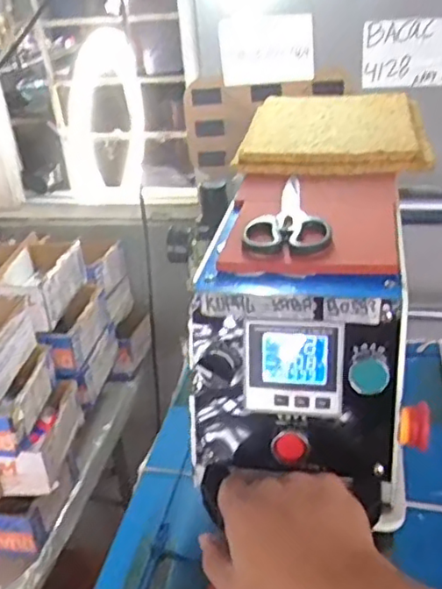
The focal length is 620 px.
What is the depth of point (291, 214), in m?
0.530
